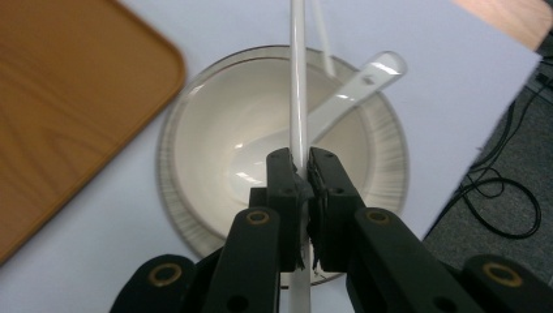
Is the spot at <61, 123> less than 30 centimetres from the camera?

Yes.

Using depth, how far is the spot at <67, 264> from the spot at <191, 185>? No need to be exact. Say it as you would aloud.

Thirteen centimetres.

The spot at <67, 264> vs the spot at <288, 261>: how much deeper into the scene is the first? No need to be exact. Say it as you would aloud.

Thirteen centimetres.

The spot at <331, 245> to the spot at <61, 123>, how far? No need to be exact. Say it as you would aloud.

Twenty-five centimetres.

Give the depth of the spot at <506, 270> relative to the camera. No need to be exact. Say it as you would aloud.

Six centimetres.

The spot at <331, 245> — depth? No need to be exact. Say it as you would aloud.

Eight centimetres.

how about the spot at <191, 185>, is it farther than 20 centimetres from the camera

No.

